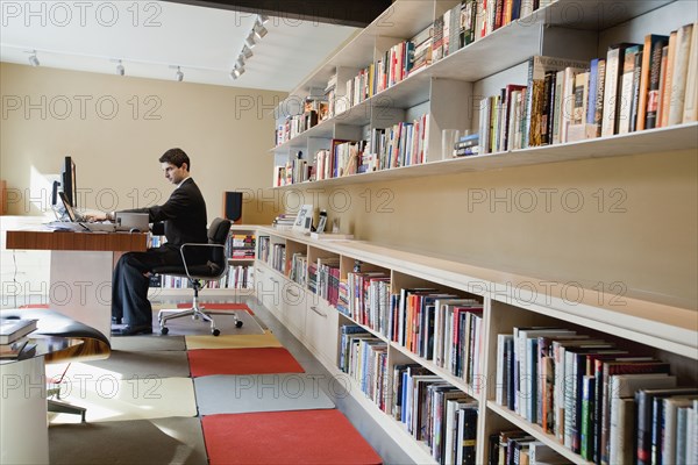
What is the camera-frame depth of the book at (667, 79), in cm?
140.3
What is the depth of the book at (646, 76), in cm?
145.3
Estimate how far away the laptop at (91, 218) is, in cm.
326.6
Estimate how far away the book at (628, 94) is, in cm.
152.1
